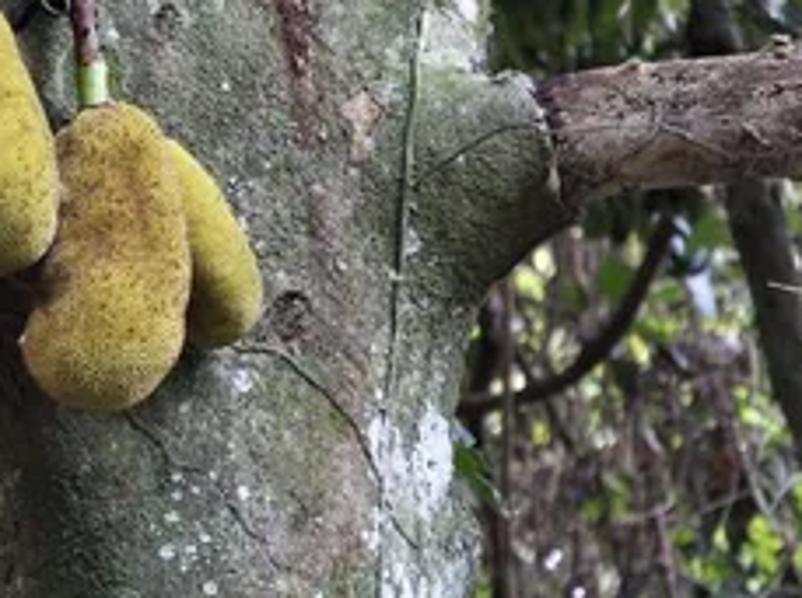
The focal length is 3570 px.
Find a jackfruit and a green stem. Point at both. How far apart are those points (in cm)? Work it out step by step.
Jackfruit: at (113, 267), depth ~ 365.1 cm
Green stem: at (85, 29), depth ~ 394.1 cm
Gap in the image plane ~ 25.5 cm
Depth gap = 394.1 - 365.1 = 29.0 cm
Total distance = sqrt(gap in the image plane**2 + depth gap**2) = sqrt(25.5**2 + 29.0**2) = 38.6 cm
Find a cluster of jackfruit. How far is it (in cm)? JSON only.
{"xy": [36, 194], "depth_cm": 364.7}
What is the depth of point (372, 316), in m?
4.050
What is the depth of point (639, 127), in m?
4.057
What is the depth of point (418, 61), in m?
4.244
